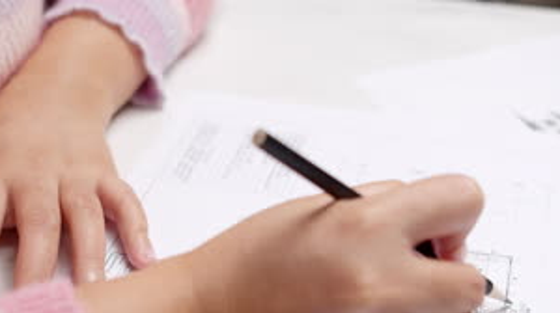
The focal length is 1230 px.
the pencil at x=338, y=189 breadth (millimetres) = 7
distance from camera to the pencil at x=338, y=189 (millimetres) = 527
